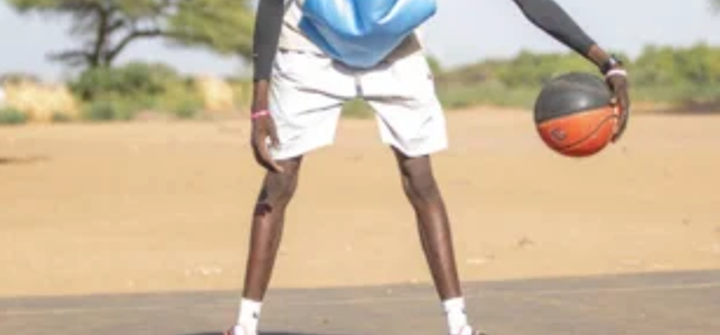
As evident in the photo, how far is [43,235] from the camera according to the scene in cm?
1730

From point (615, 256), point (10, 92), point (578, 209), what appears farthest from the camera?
point (10, 92)

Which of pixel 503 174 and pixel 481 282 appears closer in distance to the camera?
pixel 481 282

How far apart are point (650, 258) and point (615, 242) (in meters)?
1.83

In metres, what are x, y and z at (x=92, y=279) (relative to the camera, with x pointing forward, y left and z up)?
(13.08, 1.84, -0.78)

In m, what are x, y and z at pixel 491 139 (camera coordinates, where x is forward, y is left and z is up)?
(43.35, -3.00, 0.64)

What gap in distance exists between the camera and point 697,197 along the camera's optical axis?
22.0 meters

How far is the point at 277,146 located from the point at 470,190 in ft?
54.7

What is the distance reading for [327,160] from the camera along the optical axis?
31852 mm

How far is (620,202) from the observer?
21.3 meters

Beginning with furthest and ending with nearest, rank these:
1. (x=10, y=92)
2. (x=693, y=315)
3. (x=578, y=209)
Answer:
(x=10, y=92), (x=578, y=209), (x=693, y=315)

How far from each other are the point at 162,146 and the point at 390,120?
3214cm

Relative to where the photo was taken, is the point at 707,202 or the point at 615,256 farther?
the point at 707,202

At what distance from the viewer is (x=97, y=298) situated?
10.7m

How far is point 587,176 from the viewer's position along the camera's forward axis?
2645 centimetres

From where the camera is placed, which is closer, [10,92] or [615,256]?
[615,256]

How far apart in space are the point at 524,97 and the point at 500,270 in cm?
6277

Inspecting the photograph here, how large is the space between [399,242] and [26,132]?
114ft

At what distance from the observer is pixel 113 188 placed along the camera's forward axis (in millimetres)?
24618

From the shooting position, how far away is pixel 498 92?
77.6 metres

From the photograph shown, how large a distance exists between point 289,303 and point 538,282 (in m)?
1.66

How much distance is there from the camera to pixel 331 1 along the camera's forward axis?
6852 mm

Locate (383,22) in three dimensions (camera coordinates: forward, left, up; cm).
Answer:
(681, -8, 52)
